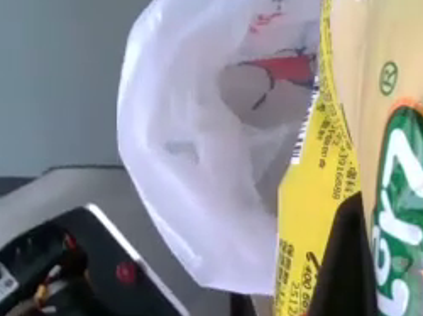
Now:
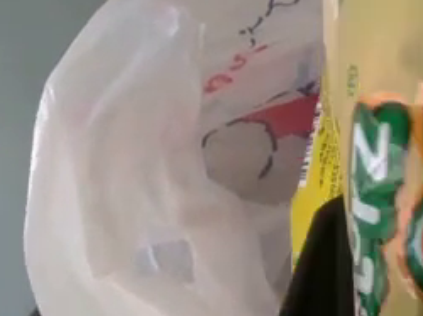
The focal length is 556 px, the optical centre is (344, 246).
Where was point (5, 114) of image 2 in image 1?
out of view
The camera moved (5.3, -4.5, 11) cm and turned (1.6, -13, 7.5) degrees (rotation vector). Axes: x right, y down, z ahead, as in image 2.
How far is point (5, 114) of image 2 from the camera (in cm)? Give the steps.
Match in image 1: out of view, so can't triangulate
Estimated depth ≈ 119.9 cm
